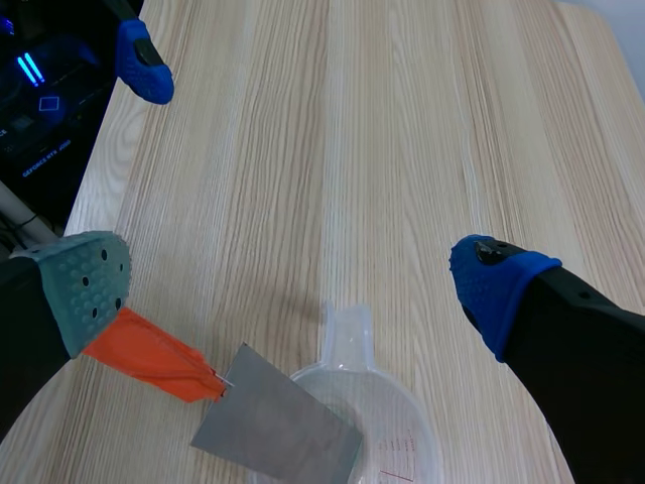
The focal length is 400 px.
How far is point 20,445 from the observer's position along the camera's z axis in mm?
244

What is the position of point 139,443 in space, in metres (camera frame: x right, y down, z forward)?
(-0.123, 0.132, 0.253)

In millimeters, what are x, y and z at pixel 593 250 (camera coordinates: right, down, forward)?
(250, 10, 369)

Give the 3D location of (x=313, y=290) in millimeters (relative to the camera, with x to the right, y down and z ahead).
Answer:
(-11, 40, 314)

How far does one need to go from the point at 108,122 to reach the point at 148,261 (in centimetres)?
14.1

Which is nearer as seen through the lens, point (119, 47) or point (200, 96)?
point (119, 47)

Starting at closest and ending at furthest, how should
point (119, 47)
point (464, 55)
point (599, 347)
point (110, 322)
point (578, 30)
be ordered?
point (599, 347)
point (110, 322)
point (119, 47)
point (464, 55)
point (578, 30)

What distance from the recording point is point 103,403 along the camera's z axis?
0.853 feet

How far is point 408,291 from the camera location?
325mm

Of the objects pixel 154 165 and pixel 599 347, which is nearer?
pixel 599 347

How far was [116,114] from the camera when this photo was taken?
353 millimetres

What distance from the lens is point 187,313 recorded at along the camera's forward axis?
0.29 m

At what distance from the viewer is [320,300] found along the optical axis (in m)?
0.31

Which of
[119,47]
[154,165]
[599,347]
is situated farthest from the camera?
[154,165]

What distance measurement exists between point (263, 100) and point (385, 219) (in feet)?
0.56

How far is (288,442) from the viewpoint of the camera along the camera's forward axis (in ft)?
0.68

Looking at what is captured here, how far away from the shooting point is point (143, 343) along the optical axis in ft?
0.45

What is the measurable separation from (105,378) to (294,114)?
27.6 cm

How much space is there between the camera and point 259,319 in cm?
29.8

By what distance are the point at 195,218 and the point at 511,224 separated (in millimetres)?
285

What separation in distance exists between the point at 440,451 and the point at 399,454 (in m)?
0.07

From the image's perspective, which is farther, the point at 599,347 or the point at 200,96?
the point at 200,96

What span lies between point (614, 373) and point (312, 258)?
26.7cm
